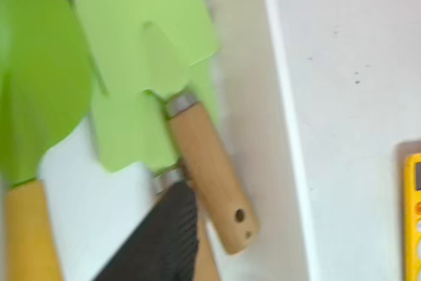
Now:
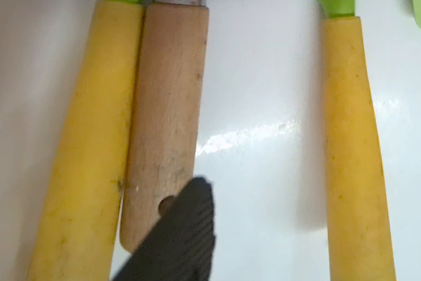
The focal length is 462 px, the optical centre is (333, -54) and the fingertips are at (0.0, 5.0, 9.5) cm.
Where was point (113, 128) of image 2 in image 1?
out of view
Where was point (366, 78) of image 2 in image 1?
[49, 235]
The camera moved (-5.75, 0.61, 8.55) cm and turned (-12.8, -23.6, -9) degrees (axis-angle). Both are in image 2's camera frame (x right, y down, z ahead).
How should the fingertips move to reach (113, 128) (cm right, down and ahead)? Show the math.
In image 1: out of view, so can't triangulate
Estimated depth ≈ 15.2 cm
Right of the camera ≈ -7.3 cm
Down from the camera ≈ 5.6 cm
Offset = (right, down, depth) - fingertips = (-7.3, 5.6, 15.2) - (0.0, 5.0, 9.5) = (-7.3, 0.6, 5.7) cm
Is that point where the fingertips would close? no
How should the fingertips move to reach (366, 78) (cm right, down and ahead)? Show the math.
In image 1: (49, 235)
Lens distortion: small
With the camera's turn undone = (49, 235) rotated by (12.8, 23.6, 9) degrees = (257, 54)
Shift in x = 257 - 366 = -109 px
Pixels from centre = 257 - 333 = -76 px
Depth = (focal length · move right - pixels from centre · move ahead) / shift = (462 · (-5.75) - (-76) · 8.55) / (-109) = (-2656.5 - (-649.8)) / (-109) = -2006.7 / (-109) = 18.4 cm
Right of the camera ≈ 1.3 cm
Down from the camera ≈ 4.9 cm
Offset = (right, down, depth) - fingertips = (1.3, 4.9, 18.4) - (0.0, 5.0, 9.5) = (1.3, -0.1, 8.9) cm
Is that point where the fingertips would close? no
